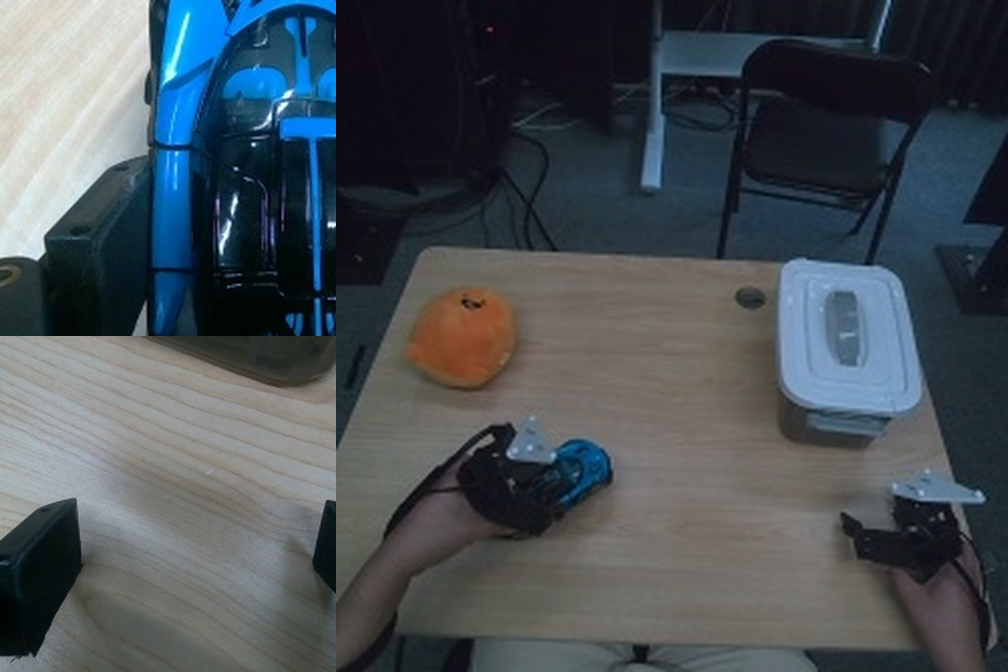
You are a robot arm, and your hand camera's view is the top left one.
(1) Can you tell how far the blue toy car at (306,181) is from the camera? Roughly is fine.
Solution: about 8 cm
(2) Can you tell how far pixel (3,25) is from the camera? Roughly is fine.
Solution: about 19 cm
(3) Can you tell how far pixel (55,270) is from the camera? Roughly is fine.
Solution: about 7 cm
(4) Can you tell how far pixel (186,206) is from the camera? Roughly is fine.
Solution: about 8 cm
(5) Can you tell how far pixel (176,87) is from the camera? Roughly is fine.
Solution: about 9 cm
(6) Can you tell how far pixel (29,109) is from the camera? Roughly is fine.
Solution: about 18 cm
